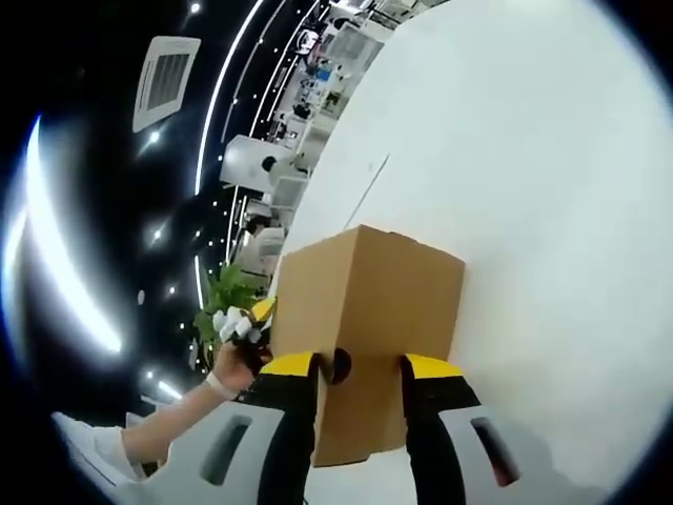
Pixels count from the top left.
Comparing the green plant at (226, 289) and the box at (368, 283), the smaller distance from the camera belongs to the box.
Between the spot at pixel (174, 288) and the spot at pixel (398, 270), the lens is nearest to the spot at pixel (398, 270).
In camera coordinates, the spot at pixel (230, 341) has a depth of 37.2 cm.
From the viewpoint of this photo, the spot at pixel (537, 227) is 10.6 cm away.
